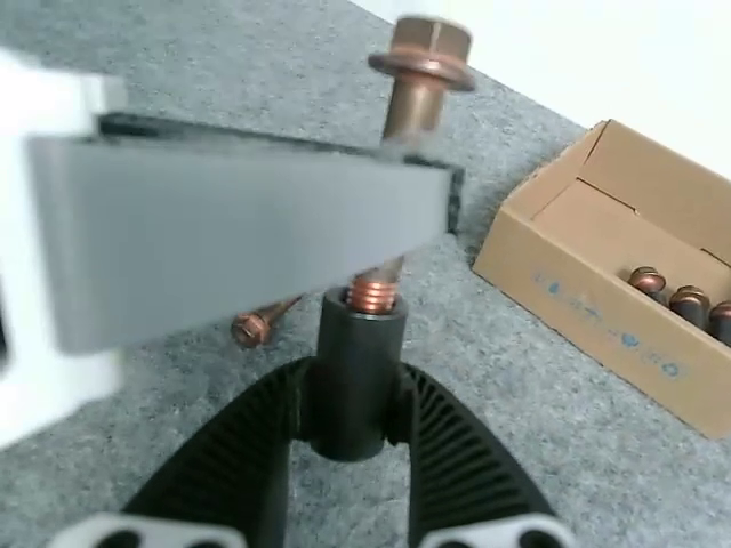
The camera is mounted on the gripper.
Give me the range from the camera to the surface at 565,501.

approx. 22.1 cm

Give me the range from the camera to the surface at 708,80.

approx. 37.9 cm

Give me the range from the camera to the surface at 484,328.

approx. 28.0 cm

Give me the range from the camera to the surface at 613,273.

approx. 32.6 cm

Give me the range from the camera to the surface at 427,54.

approx. 9.1 cm

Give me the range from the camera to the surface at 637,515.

approx. 22.3 cm

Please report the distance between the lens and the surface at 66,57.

approx. 38.2 cm

